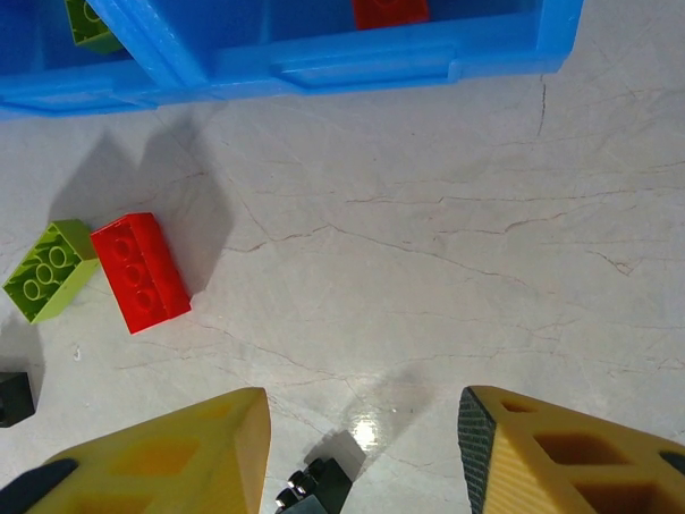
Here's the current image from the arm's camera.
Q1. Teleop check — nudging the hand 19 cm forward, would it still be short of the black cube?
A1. Nope.

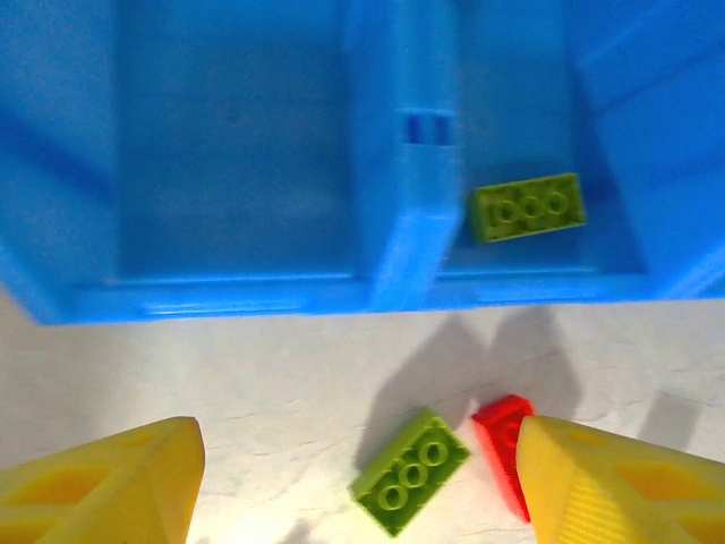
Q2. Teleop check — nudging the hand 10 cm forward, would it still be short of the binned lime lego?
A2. Yep.

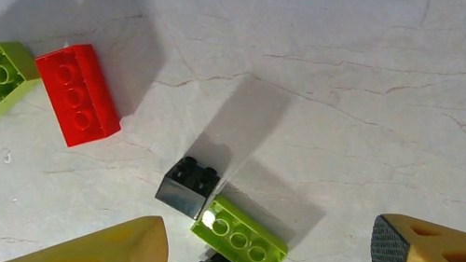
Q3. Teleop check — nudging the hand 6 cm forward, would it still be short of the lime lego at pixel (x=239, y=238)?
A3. Yep.

